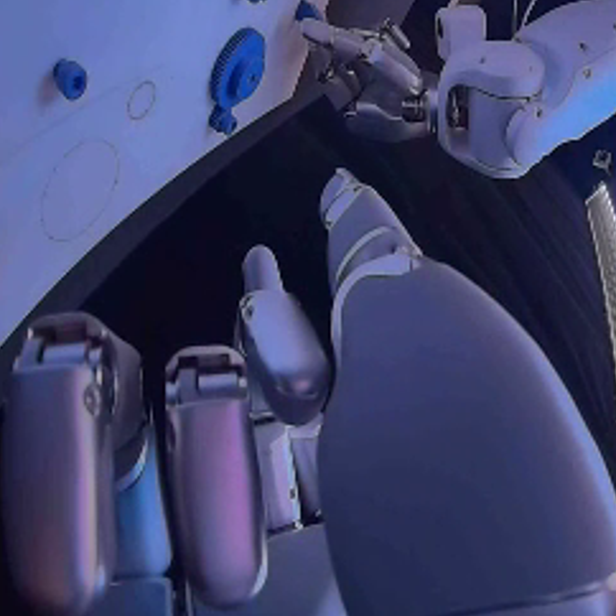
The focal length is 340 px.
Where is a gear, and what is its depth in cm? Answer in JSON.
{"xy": [235, 70], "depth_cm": 24.4}
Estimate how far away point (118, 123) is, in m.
0.174
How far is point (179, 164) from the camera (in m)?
0.275
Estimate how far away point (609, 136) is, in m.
2.193
